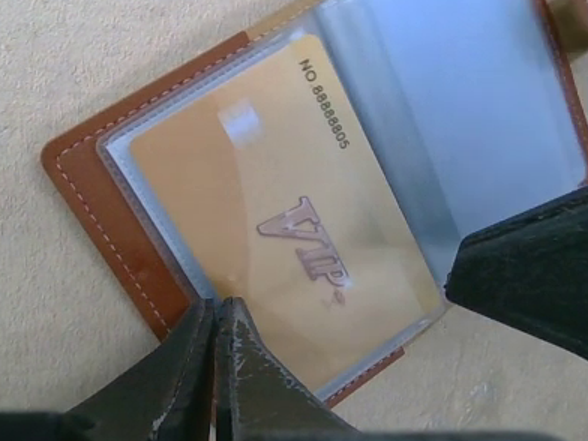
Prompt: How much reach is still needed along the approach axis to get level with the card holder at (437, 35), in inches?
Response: Roughly 2.9 inches ahead of the tips.

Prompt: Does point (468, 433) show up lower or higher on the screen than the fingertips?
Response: Point (468, 433) is lower in the camera image.

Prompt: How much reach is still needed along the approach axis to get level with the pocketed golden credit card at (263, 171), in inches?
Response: Roughly 1.1 inches ahead of the tips.

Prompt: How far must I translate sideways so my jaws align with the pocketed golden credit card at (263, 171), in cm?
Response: I'd say 1.2 centimetres right.

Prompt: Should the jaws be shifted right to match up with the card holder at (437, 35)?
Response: Yep

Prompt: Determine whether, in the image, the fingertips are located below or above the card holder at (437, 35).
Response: In the image, the fingertips are below the card holder at (437, 35).

